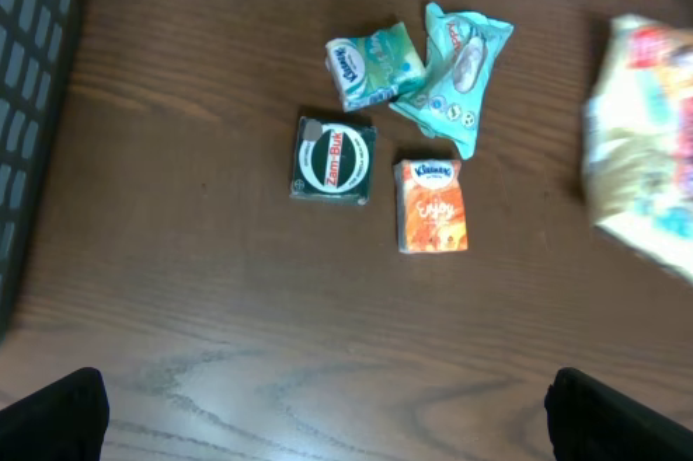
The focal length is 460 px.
> width of the orange pack? Measure in inches.
2.0
> In the real world, how long is the orange pack? Measure in inches.
2.8
